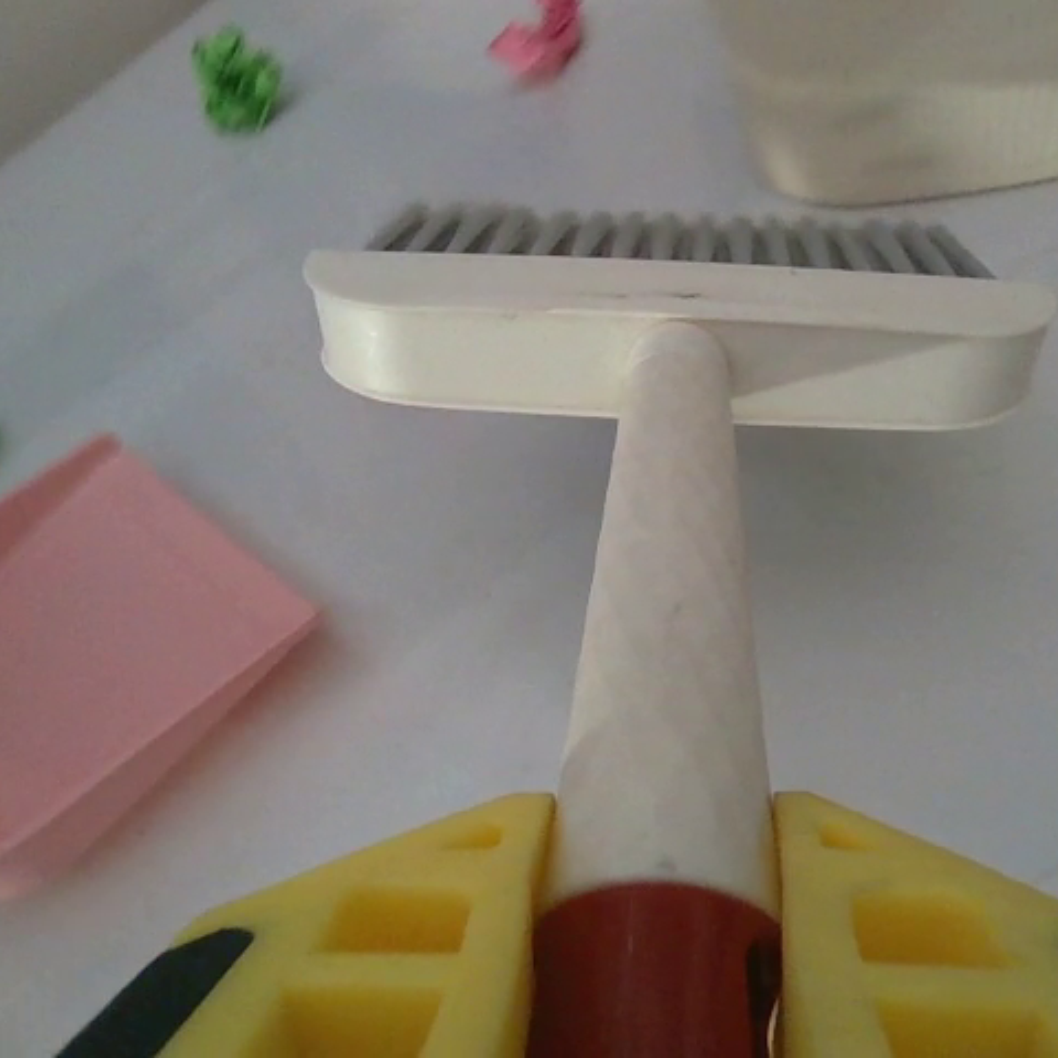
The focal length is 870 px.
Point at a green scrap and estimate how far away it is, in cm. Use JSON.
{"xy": [236, 78], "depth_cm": 49.7}
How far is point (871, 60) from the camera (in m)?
0.289
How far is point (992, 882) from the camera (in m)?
0.074
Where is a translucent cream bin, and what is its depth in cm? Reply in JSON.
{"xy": [1003, 89], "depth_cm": 29.1}
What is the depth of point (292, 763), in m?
0.257
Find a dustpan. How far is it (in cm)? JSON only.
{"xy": [78, 662], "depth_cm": 29.9}
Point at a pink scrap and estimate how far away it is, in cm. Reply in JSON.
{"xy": [536, 40], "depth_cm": 45.2}
